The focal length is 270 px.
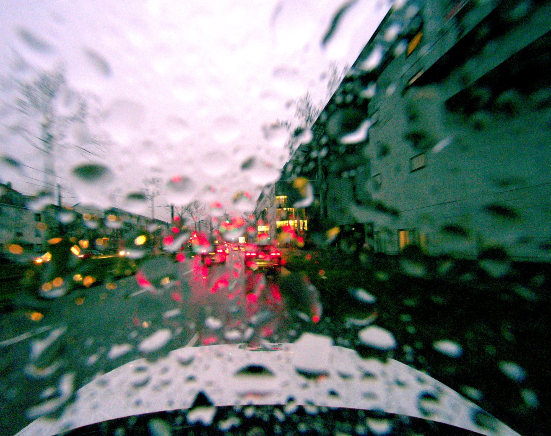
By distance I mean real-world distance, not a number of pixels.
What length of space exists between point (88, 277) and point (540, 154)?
20905mm

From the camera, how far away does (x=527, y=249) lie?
13.3 meters

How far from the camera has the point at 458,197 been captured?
676 inches

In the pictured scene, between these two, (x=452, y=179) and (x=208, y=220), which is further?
(x=208, y=220)

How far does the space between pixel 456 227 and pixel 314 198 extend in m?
61.0

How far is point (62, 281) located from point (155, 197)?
45.0 ft

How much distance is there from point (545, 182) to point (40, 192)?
67.5 ft

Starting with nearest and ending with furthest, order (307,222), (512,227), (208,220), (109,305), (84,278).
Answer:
1. (109,305)
2. (84,278)
3. (512,227)
4. (208,220)
5. (307,222)

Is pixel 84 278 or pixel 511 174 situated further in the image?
pixel 511 174

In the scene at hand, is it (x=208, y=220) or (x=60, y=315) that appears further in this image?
(x=208, y=220)

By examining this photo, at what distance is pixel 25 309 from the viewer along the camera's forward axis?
619 centimetres

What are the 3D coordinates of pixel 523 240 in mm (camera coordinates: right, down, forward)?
(11556, 1078, 13475)

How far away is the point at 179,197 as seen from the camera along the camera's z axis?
35.3 m

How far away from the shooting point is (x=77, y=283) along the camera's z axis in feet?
30.8

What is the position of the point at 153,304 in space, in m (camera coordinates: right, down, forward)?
(-3.23, 2.25, 6.65)

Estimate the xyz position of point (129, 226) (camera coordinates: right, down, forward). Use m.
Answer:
(-26.12, 1.43, 45.88)

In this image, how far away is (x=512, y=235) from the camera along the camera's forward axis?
13967 millimetres

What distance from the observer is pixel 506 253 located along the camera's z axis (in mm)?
14187

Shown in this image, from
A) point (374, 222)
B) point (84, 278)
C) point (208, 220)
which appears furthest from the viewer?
point (208, 220)

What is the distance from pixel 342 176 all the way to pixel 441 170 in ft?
42.0

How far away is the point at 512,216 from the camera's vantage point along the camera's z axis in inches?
551

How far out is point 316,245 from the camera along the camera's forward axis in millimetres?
45181

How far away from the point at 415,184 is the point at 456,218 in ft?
14.9
